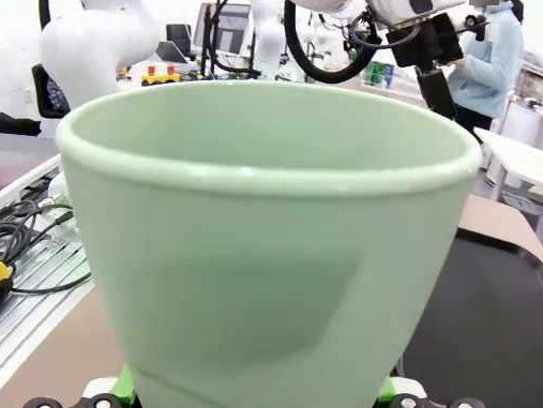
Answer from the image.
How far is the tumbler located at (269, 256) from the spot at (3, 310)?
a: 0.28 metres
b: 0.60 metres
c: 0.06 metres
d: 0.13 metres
b
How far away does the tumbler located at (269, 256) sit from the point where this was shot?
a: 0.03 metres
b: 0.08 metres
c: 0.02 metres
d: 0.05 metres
d
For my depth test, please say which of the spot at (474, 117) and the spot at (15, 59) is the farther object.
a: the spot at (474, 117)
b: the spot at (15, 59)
b
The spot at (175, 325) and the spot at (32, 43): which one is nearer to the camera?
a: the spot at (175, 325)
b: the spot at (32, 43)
a
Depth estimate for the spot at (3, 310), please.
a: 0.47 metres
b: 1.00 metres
a
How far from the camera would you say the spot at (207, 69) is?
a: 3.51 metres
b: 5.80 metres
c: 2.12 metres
c
